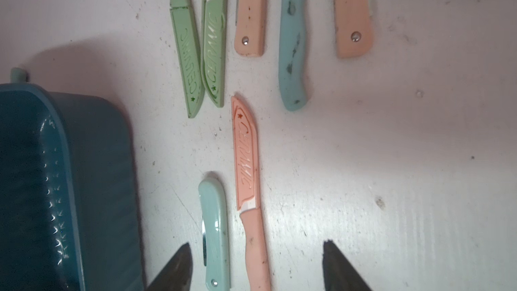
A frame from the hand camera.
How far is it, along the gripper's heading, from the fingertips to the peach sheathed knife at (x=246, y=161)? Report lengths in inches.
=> roughly 3.6 inches
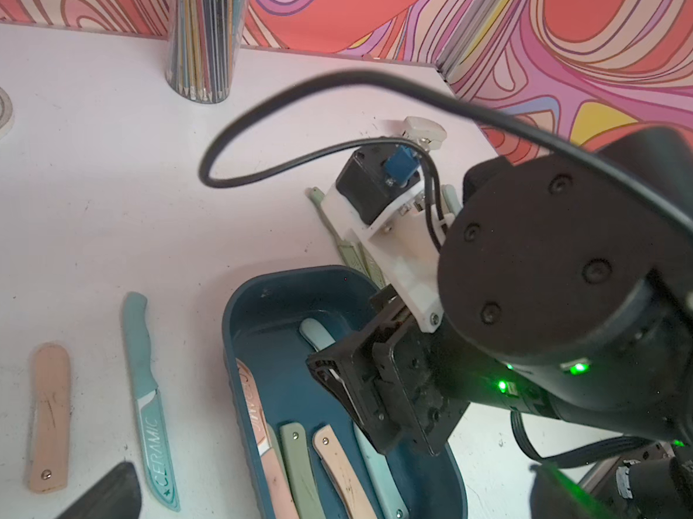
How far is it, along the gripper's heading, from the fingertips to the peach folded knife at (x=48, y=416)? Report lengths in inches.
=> roughly 5.6 inches
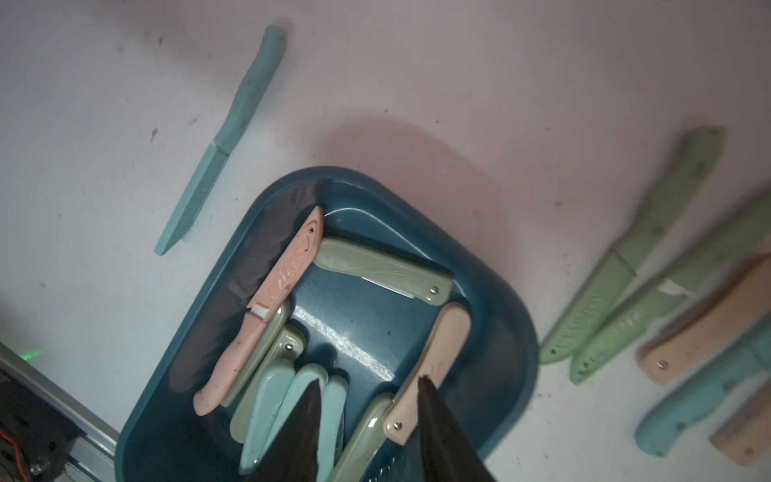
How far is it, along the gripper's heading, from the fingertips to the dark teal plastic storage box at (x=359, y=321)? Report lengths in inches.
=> roughly 3.8 inches
